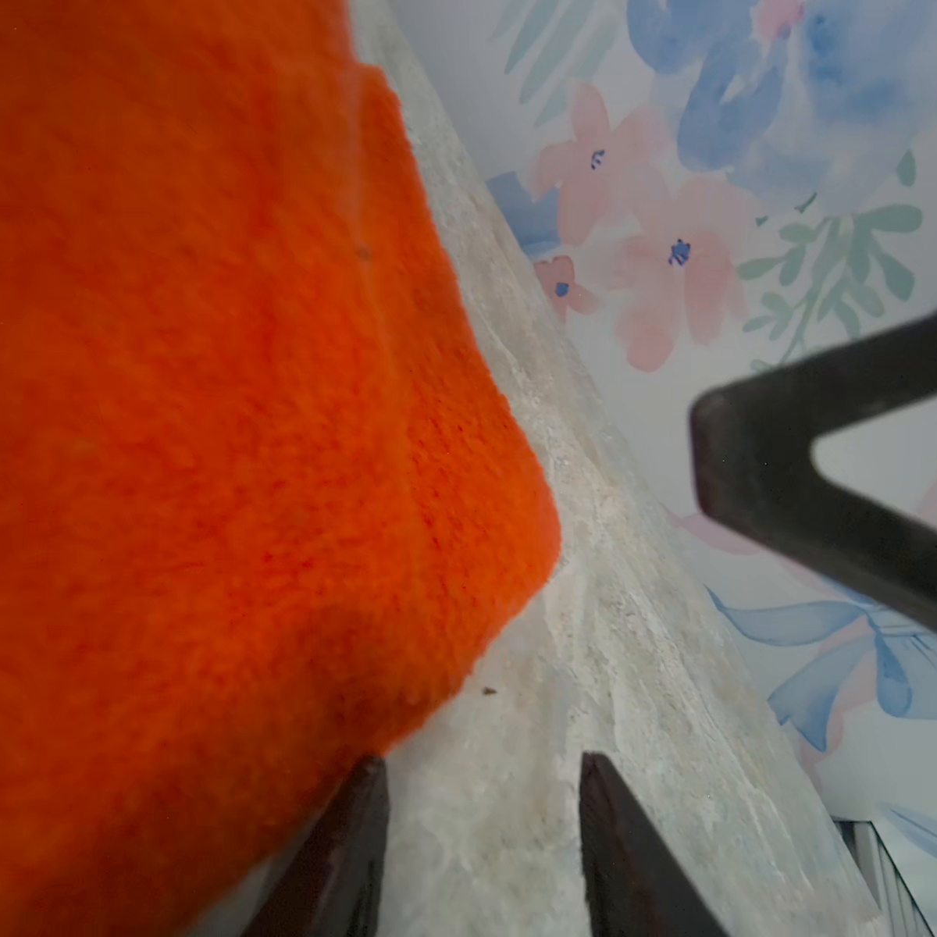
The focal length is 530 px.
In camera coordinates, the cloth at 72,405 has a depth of 6.6 cm.
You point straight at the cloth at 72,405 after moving 5.2 cm to the left and 6.6 cm up.
